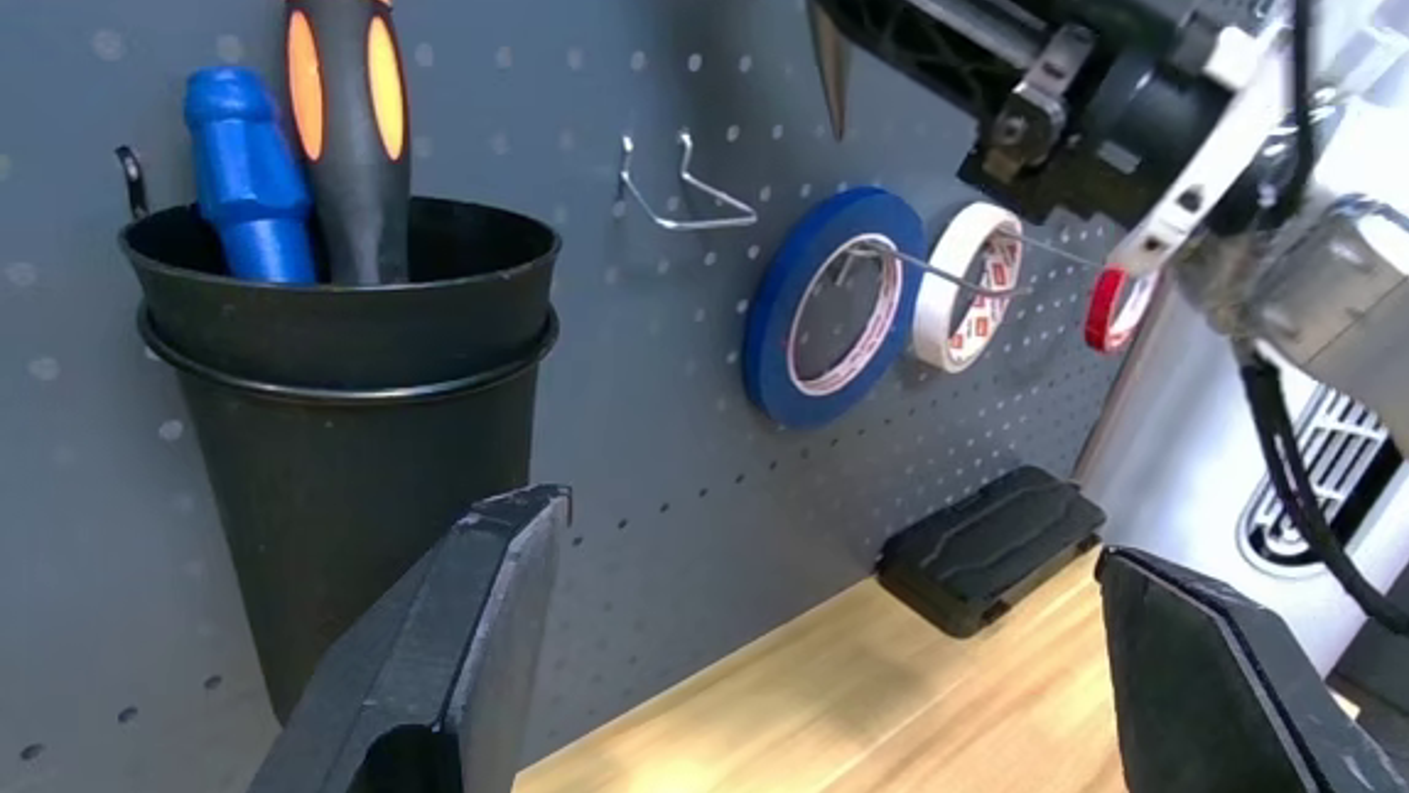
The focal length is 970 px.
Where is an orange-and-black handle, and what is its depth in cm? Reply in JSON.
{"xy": [347, 109], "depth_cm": 21.3}
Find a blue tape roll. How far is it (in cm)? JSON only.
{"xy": [838, 310], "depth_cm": 44.5}
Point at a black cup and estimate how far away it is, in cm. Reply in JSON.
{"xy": [342, 450], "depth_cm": 20.2}
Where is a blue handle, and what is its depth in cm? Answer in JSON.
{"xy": [244, 170], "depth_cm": 20.8}
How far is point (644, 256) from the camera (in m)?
0.346
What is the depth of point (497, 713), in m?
0.095
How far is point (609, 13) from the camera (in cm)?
28.8
